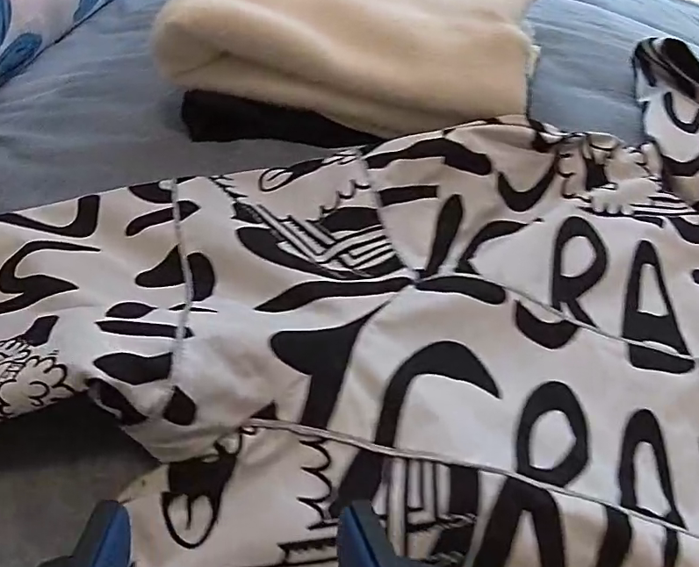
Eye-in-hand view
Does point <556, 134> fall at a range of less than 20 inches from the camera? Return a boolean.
True
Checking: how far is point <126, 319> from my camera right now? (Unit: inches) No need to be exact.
That's 8 inches.
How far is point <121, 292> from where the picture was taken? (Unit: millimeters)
Maybe 254 millimeters.
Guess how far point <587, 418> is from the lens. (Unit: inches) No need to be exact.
Maybe 9 inches.
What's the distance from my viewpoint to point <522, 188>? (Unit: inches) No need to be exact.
I'd say 13 inches.
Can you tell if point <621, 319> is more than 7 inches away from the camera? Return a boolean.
True
